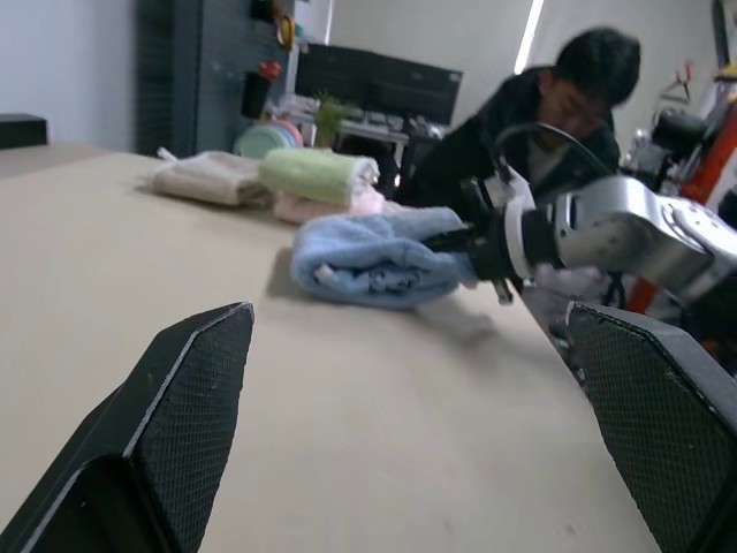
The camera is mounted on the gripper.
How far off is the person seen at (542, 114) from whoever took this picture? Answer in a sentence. The camera depth at the person seen at (542, 114) is 0.974 metres.
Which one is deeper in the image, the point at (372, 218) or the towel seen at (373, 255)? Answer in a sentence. When the towel seen at (373, 255) and the point at (372, 218) are compared by camera distance, the farther is the point at (372, 218).
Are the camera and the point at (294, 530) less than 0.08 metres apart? no
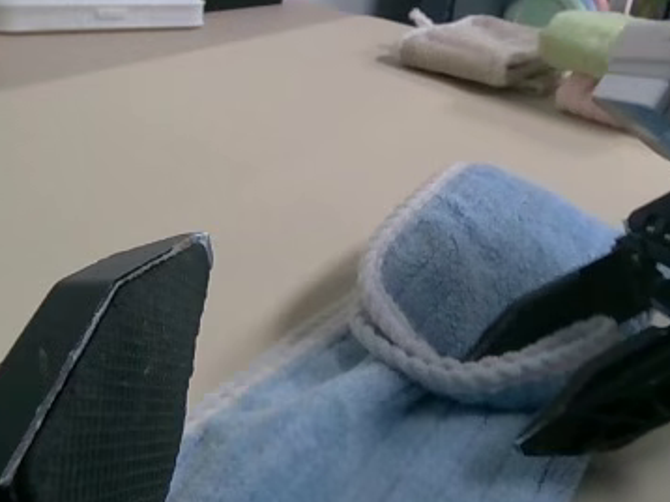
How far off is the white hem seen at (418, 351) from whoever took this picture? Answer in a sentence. The camera depth at the white hem seen at (418, 351) is 0.249 metres.
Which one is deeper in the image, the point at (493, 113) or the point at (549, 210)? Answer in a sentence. When the point at (549, 210) and the point at (493, 113) are compared by camera distance, the farther is the point at (493, 113).
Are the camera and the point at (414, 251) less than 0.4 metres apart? yes
